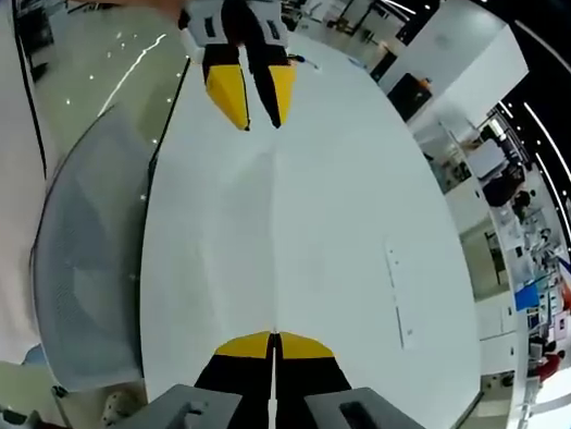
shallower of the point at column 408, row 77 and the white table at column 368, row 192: white table at column 368, row 192
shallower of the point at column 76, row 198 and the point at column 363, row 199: point at column 76, row 198
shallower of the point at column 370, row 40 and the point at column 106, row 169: point at column 106, row 169
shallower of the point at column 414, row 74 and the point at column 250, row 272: point at column 250, row 272
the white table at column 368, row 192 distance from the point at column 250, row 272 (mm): 445
